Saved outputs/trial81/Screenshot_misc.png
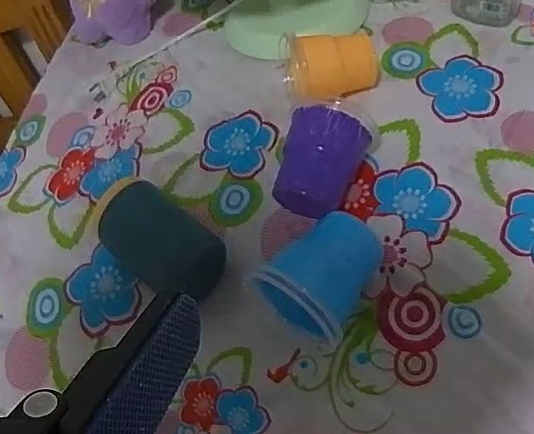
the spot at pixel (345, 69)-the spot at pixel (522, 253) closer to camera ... The spot at pixel (522, 253).
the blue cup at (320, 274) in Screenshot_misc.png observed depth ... 32.1 centimetres.
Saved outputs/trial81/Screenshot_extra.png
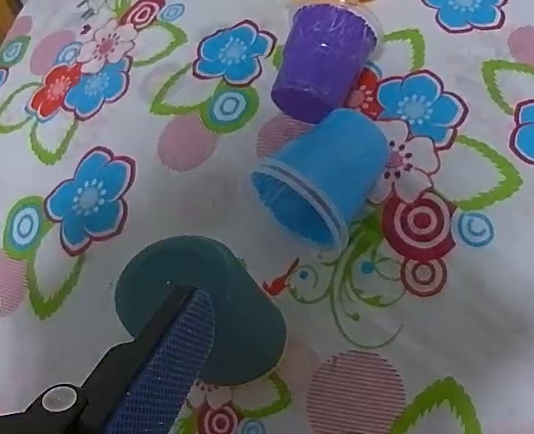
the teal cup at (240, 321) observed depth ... 24.3 centimetres.
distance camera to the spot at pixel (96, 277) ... 37.1 centimetres.
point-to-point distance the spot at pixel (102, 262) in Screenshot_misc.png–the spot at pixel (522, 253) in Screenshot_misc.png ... 35.8 centimetres.
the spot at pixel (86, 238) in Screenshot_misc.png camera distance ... 47.3 centimetres.
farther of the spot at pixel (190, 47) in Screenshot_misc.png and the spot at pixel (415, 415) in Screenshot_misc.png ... The spot at pixel (190, 47) in Screenshot_misc.png.
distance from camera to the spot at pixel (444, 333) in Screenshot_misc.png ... 34.0 centimetres.
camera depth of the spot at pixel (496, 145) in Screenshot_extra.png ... 34.5 centimetres.
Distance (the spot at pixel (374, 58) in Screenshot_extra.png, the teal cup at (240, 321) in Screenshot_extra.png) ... 26.9 centimetres.
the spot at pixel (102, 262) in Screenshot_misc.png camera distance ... 45.3 centimetres.
